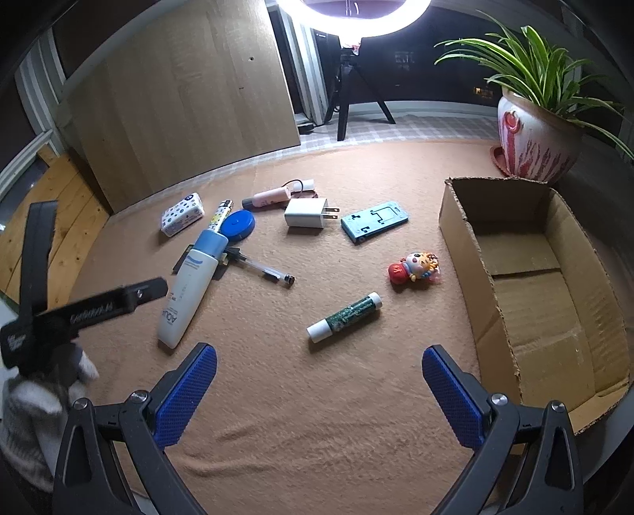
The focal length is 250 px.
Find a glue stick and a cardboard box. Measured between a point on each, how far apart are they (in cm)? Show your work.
Glue stick: at (368, 304), depth ≈ 21.2 cm
Cardboard box: at (509, 226), depth ≈ 23.5 cm
Gap in the image plane ≈ 21.6 cm
Depth gap = 23.5 − 21.2 = 2.3 cm
Total distance = √(gap in the image plane² + depth gap²) = √(21.6² + 2.3²) = 21.7 cm
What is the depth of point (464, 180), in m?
0.21
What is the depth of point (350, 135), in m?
0.44
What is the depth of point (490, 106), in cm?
44.4
